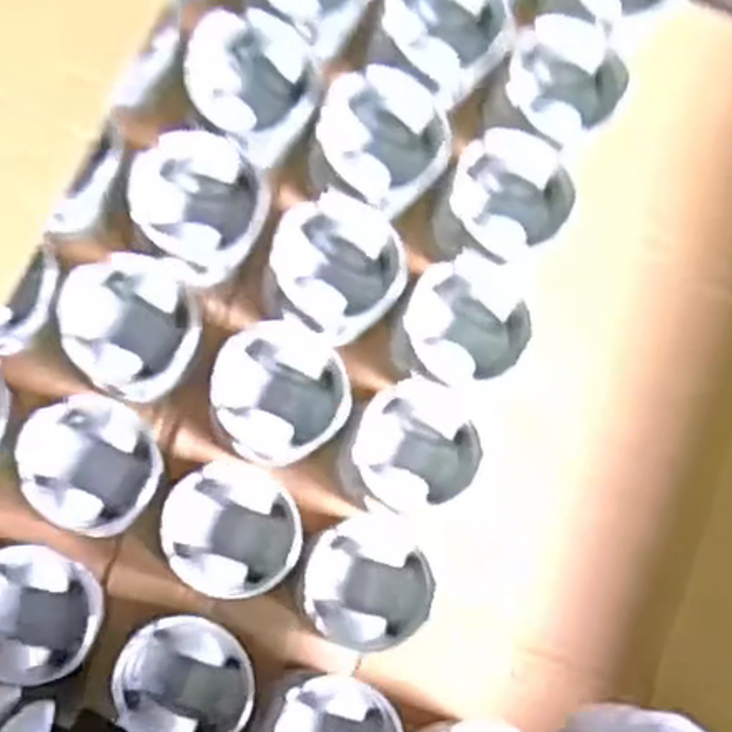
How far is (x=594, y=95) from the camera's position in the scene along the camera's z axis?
2.903 feet

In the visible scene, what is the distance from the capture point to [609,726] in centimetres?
56.1

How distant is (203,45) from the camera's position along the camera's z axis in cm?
79.8

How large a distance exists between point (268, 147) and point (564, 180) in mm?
221

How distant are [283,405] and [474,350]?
0.488 ft

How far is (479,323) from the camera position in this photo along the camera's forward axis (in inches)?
31.94

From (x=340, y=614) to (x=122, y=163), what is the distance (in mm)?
347

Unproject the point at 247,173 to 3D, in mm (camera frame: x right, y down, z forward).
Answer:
(-87, -135, 789)

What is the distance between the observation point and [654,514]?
855 mm

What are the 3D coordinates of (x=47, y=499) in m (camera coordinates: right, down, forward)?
(-0.216, 0.091, 0.710)

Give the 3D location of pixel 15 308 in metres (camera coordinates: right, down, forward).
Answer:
(-0.243, -0.039, 0.741)

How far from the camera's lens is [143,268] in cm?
76.3

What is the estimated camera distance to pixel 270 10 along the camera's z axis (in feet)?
2.70

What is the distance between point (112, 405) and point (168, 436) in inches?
2.92

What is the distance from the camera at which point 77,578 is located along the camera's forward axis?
70.8 cm

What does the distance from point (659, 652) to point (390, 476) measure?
10.46 inches

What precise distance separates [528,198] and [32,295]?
37.4 cm

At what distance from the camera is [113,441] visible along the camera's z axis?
0.73m
